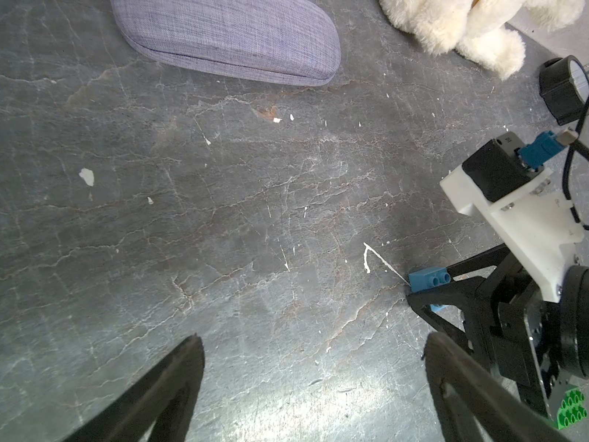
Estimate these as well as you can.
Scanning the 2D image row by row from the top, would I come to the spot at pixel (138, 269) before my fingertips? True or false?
true
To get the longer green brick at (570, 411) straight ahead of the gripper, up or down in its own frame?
down
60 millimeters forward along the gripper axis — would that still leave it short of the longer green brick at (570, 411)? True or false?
true
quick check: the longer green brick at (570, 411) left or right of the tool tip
right
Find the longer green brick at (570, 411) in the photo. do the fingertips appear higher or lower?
higher
